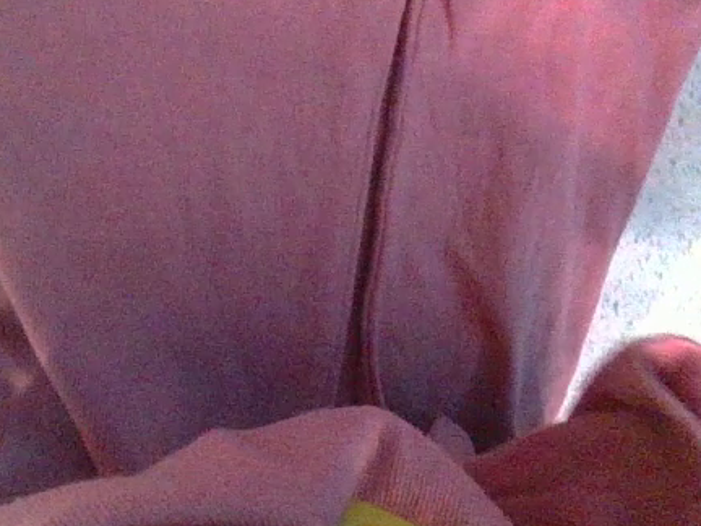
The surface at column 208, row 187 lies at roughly 16.0 cm from the camera.
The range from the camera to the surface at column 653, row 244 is 30.1 cm.
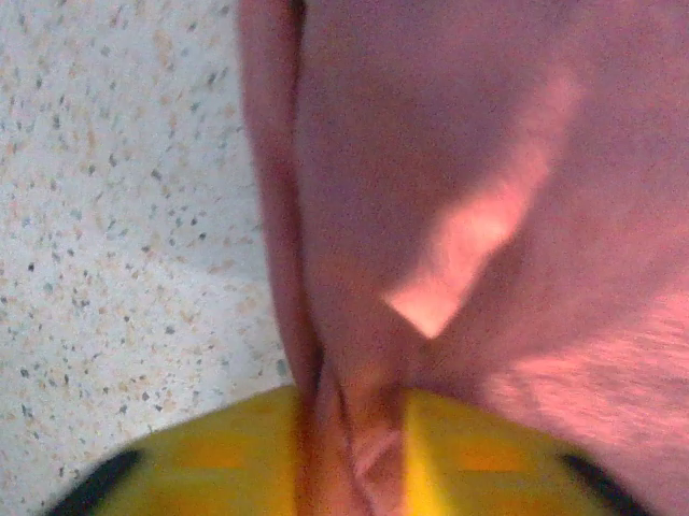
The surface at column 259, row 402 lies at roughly 8.2 cm from the camera.
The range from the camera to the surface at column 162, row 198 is 12.5 cm.
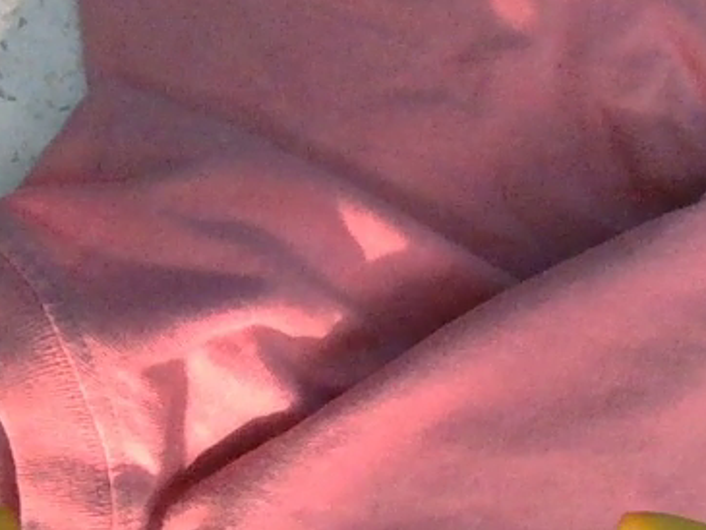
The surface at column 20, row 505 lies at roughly 16.3 cm from the camera.
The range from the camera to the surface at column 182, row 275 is 17.2 cm.
